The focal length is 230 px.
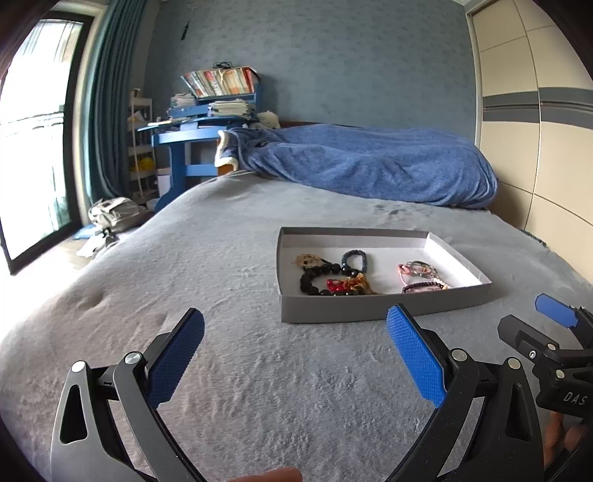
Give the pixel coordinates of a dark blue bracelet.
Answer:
[355,258]

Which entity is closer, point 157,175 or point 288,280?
point 288,280

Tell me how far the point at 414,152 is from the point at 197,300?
43.95 inches

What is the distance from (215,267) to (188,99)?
1773 millimetres

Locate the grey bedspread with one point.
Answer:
(230, 267)

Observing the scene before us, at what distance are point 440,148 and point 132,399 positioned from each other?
1257mm

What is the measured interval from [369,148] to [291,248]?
2.982 feet

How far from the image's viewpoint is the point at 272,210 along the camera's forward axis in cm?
57.5

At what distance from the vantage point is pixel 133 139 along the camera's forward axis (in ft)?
4.83

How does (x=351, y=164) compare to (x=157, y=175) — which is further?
(x=157, y=175)

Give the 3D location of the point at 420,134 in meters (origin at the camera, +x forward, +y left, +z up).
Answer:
(1.058, -0.710, 0.635)

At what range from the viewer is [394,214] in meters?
0.63

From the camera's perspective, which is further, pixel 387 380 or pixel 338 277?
pixel 338 277

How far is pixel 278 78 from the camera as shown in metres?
1.47

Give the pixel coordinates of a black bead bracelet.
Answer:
[319,278]

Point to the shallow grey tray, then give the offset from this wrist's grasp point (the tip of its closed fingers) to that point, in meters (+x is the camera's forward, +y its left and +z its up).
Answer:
(371, 310), offset (0.089, -0.077, -0.032)

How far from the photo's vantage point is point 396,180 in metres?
0.91

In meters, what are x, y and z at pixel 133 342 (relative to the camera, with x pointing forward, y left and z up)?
(0.168, 0.161, -0.095)

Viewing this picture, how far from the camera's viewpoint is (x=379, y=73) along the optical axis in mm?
1368

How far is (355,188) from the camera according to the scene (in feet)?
3.09

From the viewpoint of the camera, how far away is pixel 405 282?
29.9 cm
